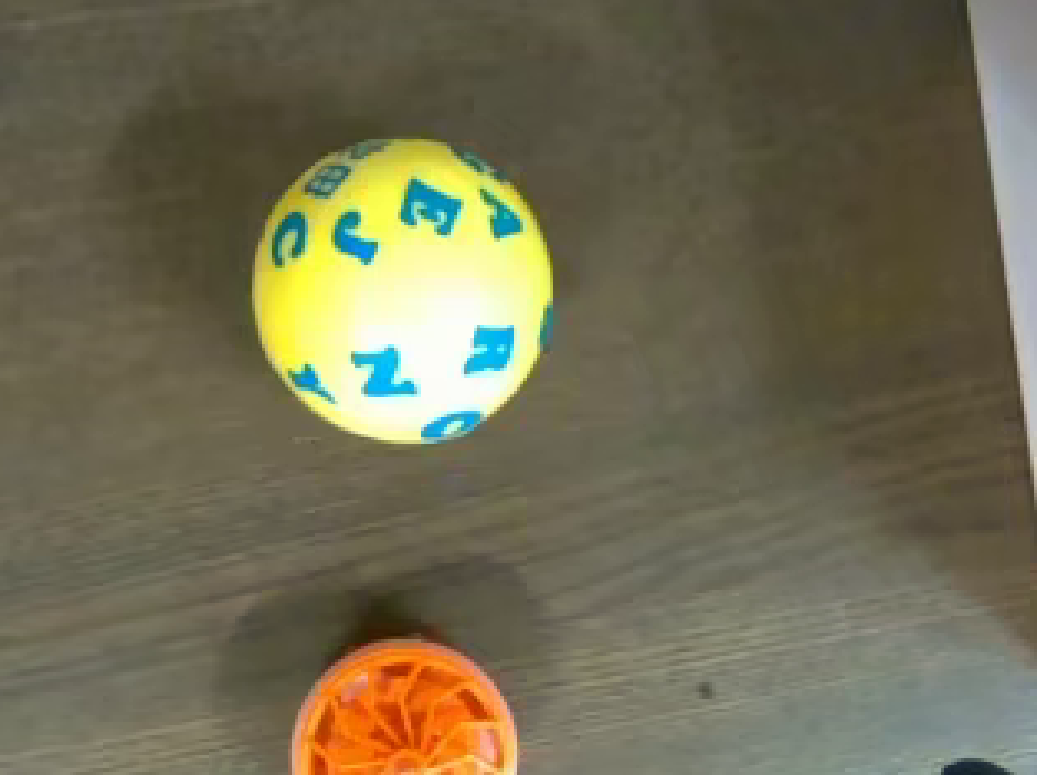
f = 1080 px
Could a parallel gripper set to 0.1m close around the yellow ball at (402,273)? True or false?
true
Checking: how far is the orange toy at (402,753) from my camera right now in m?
around 0.240m
